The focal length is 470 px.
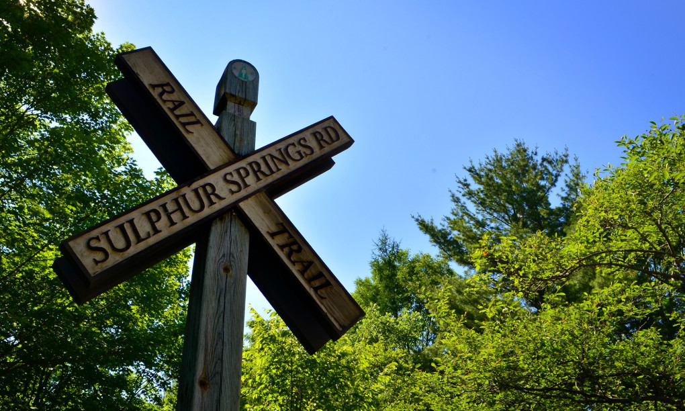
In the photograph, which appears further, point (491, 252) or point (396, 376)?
point (396, 376)

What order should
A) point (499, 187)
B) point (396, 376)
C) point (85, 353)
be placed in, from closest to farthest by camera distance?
point (85, 353), point (396, 376), point (499, 187)

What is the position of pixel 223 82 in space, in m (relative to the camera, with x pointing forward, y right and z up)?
(2.34, -0.60, 0.62)

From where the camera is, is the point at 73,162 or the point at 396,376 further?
the point at 396,376

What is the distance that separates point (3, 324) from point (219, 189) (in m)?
7.13

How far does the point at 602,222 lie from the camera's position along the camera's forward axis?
8.70 meters

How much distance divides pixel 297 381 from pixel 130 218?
25.4 ft

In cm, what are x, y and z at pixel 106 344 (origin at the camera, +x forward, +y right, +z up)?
(799, -404, -237)

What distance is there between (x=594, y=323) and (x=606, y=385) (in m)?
1.06

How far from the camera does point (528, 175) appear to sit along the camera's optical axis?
66.8ft

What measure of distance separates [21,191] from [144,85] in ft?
24.3

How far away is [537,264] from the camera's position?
29.4 ft

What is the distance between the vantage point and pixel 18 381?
26.2 ft

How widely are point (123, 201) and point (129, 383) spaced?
3323 mm

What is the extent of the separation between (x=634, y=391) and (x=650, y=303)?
4268 millimetres

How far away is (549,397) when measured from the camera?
7852 millimetres

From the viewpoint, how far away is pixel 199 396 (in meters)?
1.59

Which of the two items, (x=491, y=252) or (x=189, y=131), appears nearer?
(x=189, y=131)

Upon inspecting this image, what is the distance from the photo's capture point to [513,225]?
17984 mm

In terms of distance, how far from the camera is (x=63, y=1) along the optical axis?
830cm

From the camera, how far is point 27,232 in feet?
26.7

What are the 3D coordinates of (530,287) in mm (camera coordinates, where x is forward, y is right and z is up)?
(9203, 3715, -1622)

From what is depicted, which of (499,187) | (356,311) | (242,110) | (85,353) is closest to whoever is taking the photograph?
(356,311)
